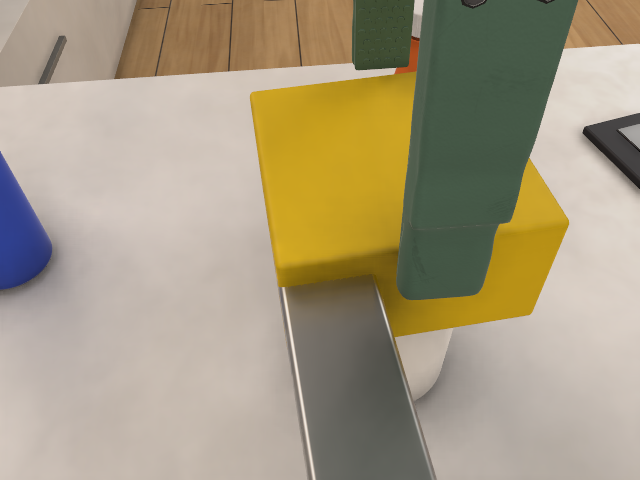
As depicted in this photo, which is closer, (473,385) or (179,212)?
(473,385)

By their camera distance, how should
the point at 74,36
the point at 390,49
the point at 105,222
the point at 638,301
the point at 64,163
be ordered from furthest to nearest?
the point at 74,36, the point at 64,163, the point at 105,222, the point at 638,301, the point at 390,49

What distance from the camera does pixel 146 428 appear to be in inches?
13.00

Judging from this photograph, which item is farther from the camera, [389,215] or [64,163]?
[64,163]

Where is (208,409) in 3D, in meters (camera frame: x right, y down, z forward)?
(-0.064, 0.098, 0.337)

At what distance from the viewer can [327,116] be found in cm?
21.4

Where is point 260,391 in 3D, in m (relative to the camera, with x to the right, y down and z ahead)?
(-0.035, 0.089, 0.343)

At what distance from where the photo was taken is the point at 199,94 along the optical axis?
0.548 metres

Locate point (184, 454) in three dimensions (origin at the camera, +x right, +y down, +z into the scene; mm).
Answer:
(-74, 118, 320)

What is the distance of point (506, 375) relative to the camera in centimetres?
34.5

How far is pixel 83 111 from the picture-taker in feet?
1.758

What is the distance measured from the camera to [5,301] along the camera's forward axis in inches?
15.48

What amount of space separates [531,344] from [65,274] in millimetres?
314

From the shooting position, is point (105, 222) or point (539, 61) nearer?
point (539, 61)

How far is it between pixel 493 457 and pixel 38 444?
9.88 inches

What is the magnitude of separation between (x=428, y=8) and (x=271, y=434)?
0.900 ft

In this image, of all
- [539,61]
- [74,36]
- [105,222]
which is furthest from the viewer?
[74,36]

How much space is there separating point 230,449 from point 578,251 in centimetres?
26.8

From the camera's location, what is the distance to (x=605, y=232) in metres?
0.418

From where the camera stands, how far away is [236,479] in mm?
310

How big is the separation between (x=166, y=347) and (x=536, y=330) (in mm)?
232

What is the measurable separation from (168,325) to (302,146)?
0.706ft

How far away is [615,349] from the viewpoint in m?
0.355
